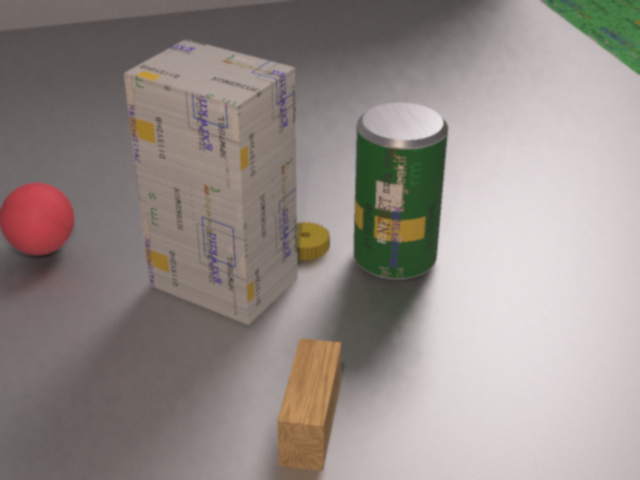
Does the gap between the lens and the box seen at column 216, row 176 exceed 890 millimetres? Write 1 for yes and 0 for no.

0

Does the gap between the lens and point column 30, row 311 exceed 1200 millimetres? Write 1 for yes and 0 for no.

0

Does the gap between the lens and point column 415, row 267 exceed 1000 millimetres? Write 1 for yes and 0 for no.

0

